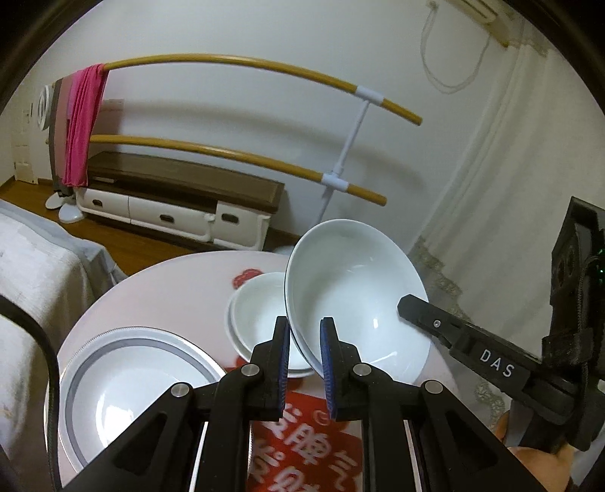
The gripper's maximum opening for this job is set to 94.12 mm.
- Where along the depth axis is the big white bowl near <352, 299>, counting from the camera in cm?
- 18.1 centimeters
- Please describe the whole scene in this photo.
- A black two-fingered gripper reaches over a pale table and holds a white bowl, with more white dishes and a red item with white writing on the table. Behind it are a two-bar barre with pink cloth hanging on it, a low cabinet with white drawers, and a pale curtain on the right. Part of a bed or similar cloth-covered furniture shows on the left.
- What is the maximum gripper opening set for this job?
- 94.12 mm
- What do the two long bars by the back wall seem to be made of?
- Light-coloured wood
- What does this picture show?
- A black gripper is handling a white bowl above a table with other white dishes in a room with a barre along the wall.
